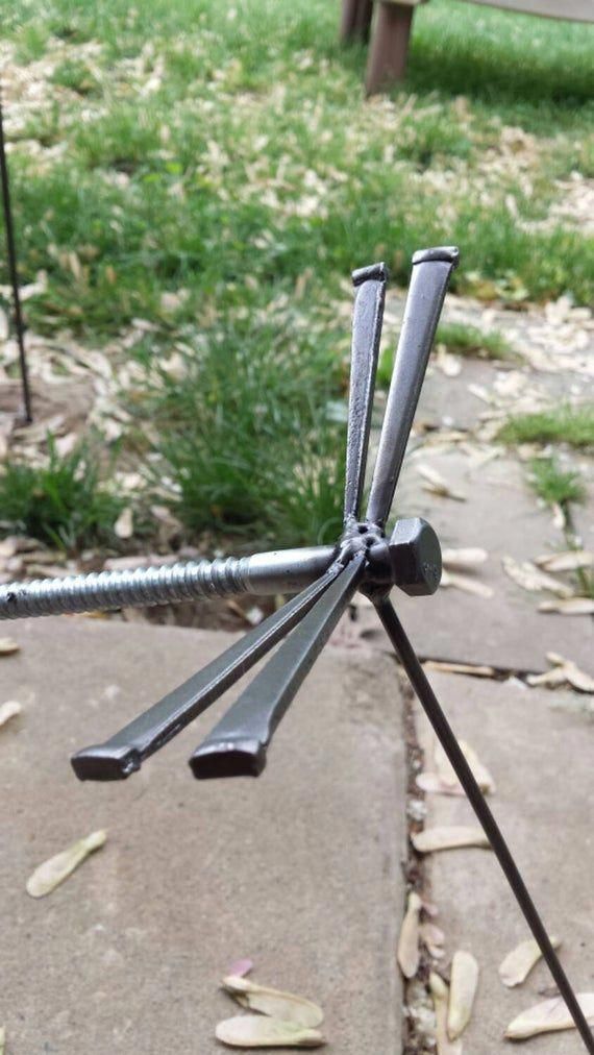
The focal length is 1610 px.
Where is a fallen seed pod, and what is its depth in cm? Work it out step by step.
Location: (266, 1033)
Endpoints: (217, 1029), (323, 1038)
Size in pixels = √((323 − 217)² + (1038 − 1029)²) = 106 px
Actual size ≈ 4.3 cm
Depth = focal length × actual size / size in pixels = 1610 × 4.3 / 106 = 65.3 cm
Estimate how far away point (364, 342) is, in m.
0.478
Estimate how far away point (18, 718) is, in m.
0.801
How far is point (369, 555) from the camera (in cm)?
44.9
